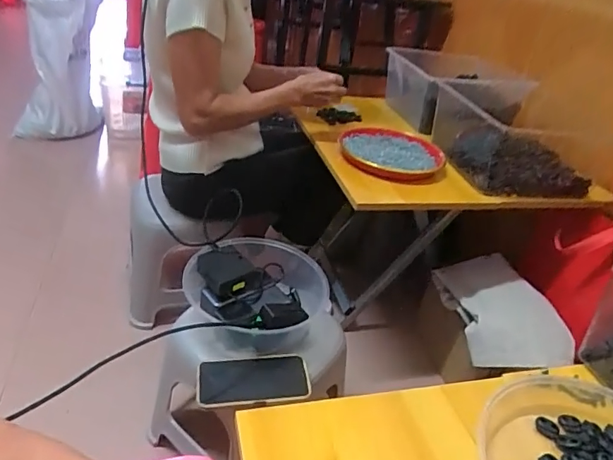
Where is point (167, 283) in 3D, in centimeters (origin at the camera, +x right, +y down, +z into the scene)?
(-33.6, 13.0, 111.3)

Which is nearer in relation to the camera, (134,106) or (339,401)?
(339,401)

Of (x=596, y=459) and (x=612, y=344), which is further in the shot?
(x=612, y=344)

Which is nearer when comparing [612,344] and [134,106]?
[612,344]

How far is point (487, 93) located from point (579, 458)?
892 millimetres

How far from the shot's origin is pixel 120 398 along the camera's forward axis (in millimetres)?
1104

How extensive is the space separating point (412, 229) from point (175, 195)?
0.72 m

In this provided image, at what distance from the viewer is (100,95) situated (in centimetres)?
213.0

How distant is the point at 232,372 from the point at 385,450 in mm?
386

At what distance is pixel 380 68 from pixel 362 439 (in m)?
1.51

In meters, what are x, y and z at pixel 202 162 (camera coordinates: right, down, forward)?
(-0.212, -0.137, 0.944)

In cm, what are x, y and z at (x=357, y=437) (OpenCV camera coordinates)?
(4.6, 18.6, 42.0)

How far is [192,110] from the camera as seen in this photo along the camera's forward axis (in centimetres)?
85.3

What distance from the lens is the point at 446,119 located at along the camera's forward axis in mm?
1141

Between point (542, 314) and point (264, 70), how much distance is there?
809mm

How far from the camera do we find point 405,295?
4.189 ft

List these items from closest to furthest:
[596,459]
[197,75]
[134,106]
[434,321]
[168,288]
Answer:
[596,459] < [197,75] < [168,288] < [434,321] < [134,106]

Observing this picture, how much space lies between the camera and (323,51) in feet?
7.95

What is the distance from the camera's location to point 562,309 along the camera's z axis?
44.07 inches

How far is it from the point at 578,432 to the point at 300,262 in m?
0.51

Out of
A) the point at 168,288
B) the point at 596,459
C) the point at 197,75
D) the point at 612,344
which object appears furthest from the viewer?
the point at 168,288

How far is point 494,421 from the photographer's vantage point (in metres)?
0.47

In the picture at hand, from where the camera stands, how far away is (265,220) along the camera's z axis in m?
1.21
